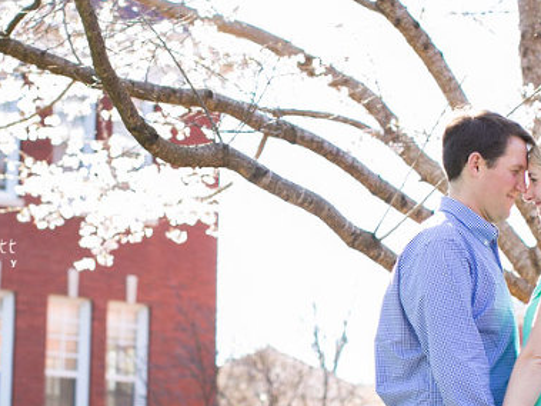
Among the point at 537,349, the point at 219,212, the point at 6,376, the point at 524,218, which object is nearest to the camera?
the point at 537,349

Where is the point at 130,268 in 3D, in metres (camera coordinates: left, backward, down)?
(2.36, -21.48, 1.10)

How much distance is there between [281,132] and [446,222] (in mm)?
2916

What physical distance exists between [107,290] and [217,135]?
51.1 ft

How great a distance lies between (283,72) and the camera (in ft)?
25.0

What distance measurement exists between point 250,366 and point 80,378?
4970 millimetres

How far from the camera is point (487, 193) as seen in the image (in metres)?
3.84

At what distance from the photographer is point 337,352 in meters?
22.1

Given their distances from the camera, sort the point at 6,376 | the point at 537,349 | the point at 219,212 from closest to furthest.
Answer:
the point at 537,349 → the point at 219,212 → the point at 6,376

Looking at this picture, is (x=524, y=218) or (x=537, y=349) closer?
(x=537, y=349)

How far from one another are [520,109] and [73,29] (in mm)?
2860

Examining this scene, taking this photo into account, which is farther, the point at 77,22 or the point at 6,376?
the point at 6,376

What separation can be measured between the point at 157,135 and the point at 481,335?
218 centimetres

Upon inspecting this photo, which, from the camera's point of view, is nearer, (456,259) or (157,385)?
(456,259)

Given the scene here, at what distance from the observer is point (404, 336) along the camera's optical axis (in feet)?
12.2

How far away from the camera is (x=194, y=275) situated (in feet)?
73.9

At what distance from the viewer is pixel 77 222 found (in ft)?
68.1

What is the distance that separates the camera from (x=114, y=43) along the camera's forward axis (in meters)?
7.87

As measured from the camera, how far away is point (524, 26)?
8.02 m

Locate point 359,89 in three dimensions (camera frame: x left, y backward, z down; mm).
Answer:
(-541, -7700, -693)

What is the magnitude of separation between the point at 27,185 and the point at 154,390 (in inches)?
483

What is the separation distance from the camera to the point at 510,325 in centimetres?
378

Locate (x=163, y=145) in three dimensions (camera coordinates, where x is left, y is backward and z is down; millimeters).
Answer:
(459, -5478, -248)
